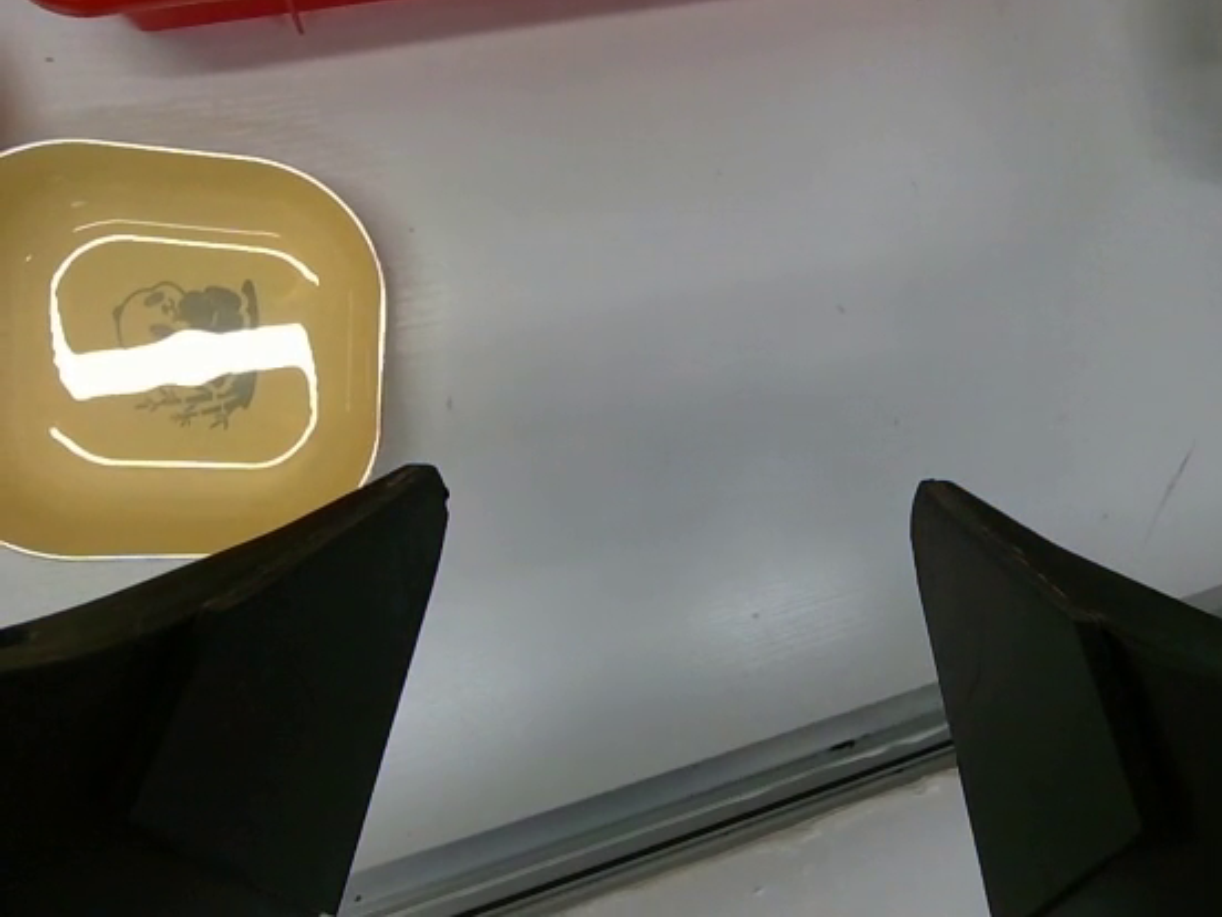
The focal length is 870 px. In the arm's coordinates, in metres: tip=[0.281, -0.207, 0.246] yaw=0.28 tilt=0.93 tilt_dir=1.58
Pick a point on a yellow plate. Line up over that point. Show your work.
Yellow plate: at (193, 295)
Spot straight below the gripper: (511, 432)
Gap right in the picture ≈ -0.120 m
Gap up in the picture ≈ 0.053 m
Picture right, in the arm's axes = (cos(yaw), sin(yaw)) = (cos(0.28), sin(0.28)) = (0.961, 0.276)
Picture up, in the arm's axes = (-sin(yaw), cos(yaw)) = (-0.276, 0.961)
Move = gap right × picture right + gap up × picture up = -0.120 × (0.961, 0.276) + 0.053 × (-0.276, 0.961) = (-0.130, 0.018) m
Goal = tip + move = (0.281, -0.207) + (-0.130, 0.018) = (0.151, -0.189) m
Length of the move = √((-0.130)² + 0.018²) = 0.131 m
Lined up before the move (within 0.02 m)? 0.131 ≥ 0.02, so no
